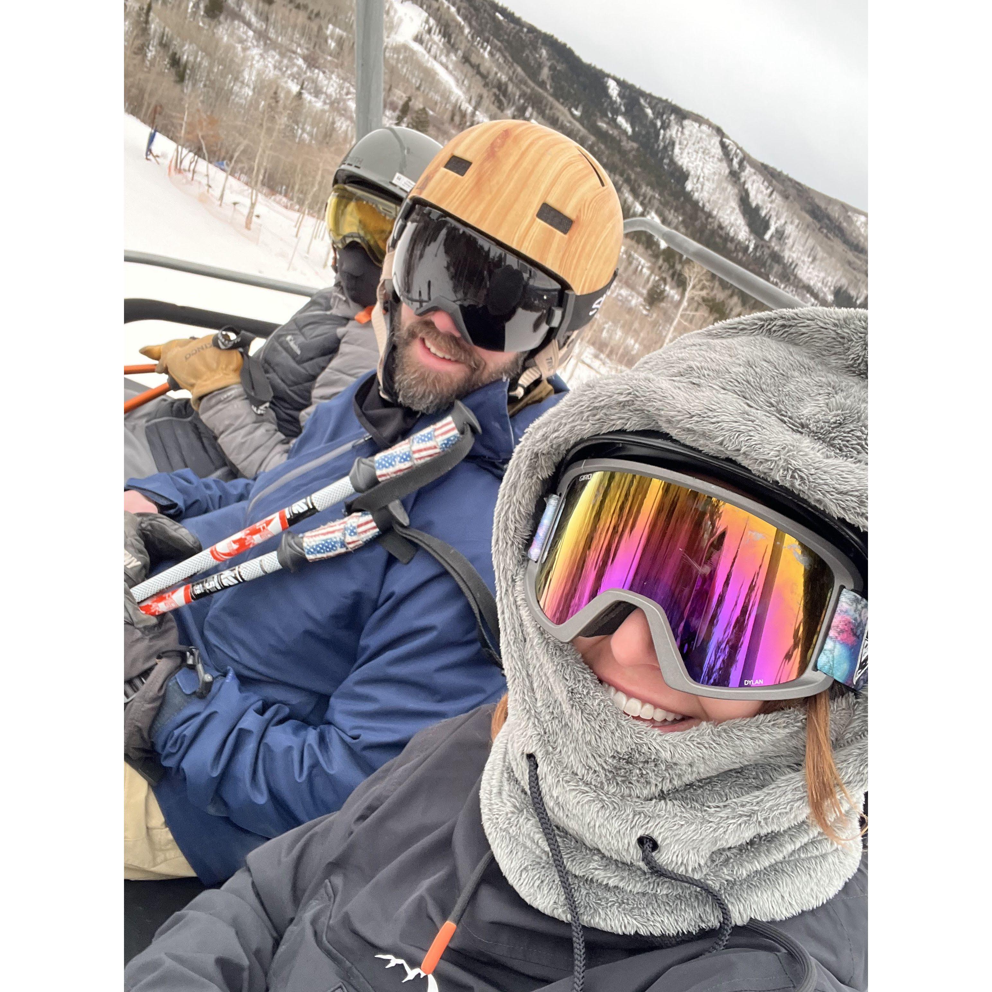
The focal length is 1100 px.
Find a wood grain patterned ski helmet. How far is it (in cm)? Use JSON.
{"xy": [503, 245], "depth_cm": 109.4}
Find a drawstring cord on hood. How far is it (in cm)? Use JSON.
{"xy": [454, 916], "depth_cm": 73.3}
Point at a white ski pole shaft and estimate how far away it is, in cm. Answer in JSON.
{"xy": [313, 504], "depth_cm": 108.1}
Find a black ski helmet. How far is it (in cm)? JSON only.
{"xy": [388, 161], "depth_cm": 160.3}
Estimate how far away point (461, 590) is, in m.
0.987
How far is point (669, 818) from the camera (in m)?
0.702
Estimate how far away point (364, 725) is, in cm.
97.6
